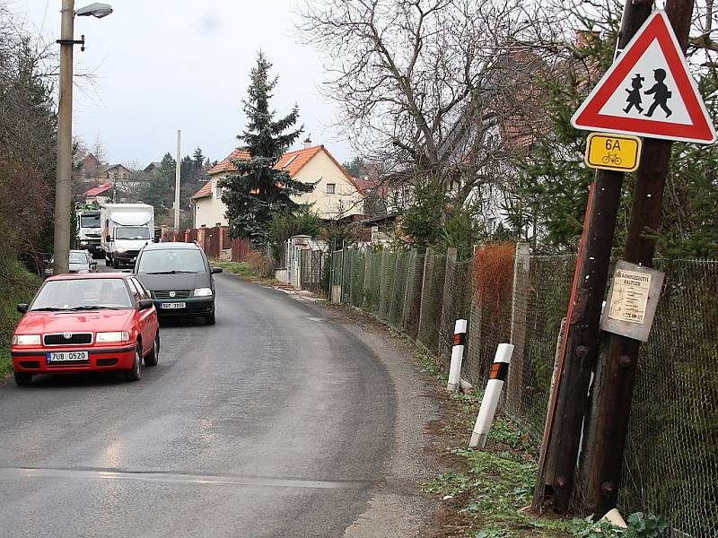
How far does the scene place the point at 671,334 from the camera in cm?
559

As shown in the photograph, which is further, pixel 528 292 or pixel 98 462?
pixel 528 292

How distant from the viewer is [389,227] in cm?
2616

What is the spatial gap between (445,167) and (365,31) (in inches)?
179

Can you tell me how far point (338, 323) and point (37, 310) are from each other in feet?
36.8

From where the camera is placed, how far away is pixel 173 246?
77.2ft

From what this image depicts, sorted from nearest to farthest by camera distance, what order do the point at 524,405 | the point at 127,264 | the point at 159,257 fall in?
the point at 524,405
the point at 159,257
the point at 127,264

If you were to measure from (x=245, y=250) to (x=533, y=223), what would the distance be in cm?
4671

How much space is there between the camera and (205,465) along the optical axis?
802cm

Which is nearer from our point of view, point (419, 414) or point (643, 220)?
point (643, 220)

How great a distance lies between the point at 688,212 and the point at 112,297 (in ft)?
31.3

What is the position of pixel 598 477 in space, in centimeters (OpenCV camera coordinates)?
(148, 129, 580)

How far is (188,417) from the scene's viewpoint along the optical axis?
1047 centimetres

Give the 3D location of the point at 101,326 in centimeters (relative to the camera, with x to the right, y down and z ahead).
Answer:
(-353, 79, 1284)

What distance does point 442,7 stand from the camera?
1013 inches

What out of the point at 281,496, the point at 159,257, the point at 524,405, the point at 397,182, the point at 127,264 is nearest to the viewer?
the point at 281,496

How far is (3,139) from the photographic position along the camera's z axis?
17250 mm

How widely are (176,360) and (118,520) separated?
9.91 m

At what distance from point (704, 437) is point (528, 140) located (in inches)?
521

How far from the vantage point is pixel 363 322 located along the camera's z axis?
24297 millimetres

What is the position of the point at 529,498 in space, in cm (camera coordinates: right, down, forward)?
(120, 160, 655)

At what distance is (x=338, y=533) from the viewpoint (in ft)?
19.7

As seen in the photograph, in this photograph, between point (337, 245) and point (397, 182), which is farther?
point (337, 245)
